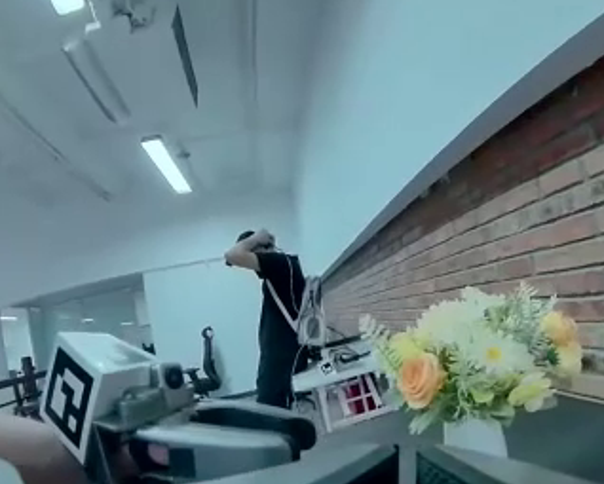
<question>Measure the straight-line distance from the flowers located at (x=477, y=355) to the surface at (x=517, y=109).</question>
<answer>About 60.6 cm, straight-line.</answer>
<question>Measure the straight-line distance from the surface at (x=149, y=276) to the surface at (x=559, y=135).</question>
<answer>About 491.1 cm, straight-line.</answer>
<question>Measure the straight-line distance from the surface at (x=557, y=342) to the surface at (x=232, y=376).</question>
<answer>About 435.6 cm, straight-line.</answer>
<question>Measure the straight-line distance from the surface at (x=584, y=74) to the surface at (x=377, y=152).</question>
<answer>About 82.7 cm, straight-line.</answer>
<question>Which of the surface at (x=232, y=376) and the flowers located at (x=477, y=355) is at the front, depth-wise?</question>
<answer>The flowers located at (x=477, y=355) is closer.</answer>
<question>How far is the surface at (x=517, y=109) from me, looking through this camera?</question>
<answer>Its depth is about 50.0 cm.</answer>
